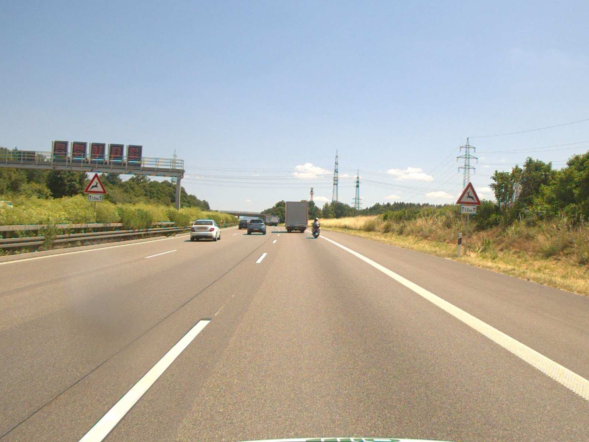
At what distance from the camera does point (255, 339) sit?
301 inches

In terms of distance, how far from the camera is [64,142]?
209 ft

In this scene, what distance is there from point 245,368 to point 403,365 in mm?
1636

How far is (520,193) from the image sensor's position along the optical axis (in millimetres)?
32345

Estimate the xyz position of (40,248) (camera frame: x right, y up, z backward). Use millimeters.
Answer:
(-10261, -1043, -24508)

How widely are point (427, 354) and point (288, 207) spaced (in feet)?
202

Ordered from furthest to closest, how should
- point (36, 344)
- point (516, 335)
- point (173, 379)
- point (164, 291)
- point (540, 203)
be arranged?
1. point (540, 203)
2. point (164, 291)
3. point (516, 335)
4. point (36, 344)
5. point (173, 379)

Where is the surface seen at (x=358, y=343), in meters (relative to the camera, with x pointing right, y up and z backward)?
(0.79, -1.46, -7.40)

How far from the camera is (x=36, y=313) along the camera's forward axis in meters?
9.74

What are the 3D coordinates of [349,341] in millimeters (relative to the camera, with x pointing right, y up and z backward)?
(682, -1440, -7403)

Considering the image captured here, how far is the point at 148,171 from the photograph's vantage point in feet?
206

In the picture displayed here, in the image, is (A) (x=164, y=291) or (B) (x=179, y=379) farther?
(A) (x=164, y=291)

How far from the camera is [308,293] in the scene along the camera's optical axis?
12.4 metres

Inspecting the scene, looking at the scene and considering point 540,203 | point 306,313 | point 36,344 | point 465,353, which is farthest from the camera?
point 540,203

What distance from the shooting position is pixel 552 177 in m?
30.7

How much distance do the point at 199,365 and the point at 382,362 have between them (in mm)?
1936

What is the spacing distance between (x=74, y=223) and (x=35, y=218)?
3978 millimetres

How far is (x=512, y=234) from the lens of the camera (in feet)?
89.0

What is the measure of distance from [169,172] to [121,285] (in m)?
50.3

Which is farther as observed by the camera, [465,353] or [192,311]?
[192,311]

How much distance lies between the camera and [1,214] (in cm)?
2148

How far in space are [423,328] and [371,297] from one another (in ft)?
10.9

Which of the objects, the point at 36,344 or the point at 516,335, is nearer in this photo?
the point at 36,344
